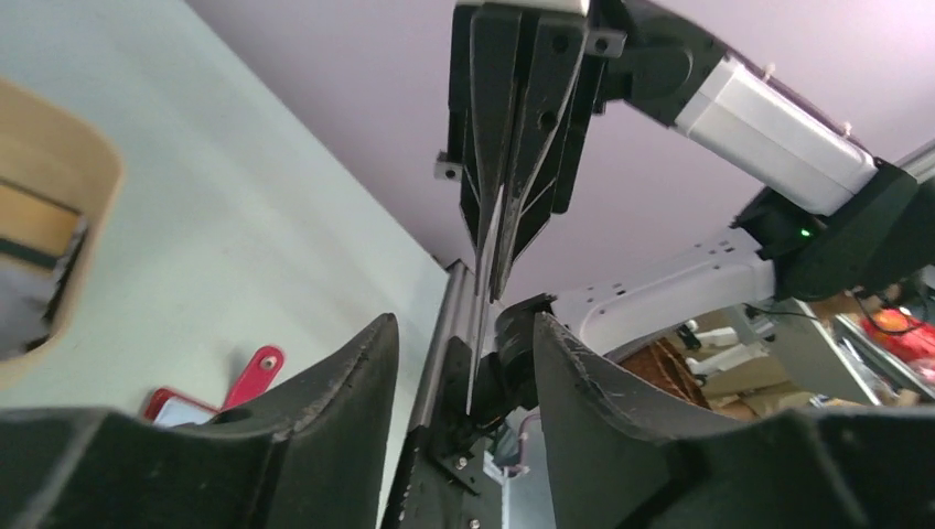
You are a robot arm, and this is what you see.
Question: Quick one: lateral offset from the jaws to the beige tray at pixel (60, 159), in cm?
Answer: Left: 26.3 cm

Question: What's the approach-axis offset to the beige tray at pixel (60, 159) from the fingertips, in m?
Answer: 0.166 m

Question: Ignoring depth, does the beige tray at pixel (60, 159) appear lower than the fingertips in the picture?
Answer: No

